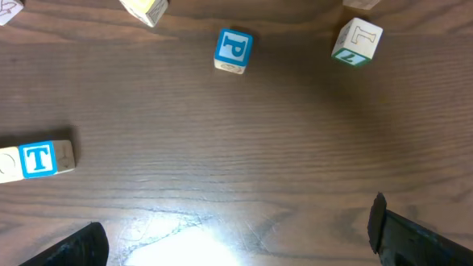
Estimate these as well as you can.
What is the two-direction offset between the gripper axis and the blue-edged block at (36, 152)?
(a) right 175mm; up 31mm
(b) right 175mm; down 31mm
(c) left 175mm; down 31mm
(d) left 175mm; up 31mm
c
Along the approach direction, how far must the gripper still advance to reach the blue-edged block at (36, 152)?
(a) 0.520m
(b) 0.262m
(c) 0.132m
c
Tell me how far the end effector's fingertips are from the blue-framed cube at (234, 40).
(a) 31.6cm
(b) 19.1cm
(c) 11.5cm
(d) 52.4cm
b
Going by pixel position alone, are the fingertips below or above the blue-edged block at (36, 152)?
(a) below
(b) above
a
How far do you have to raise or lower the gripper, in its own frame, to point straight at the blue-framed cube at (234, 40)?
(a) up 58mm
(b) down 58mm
a
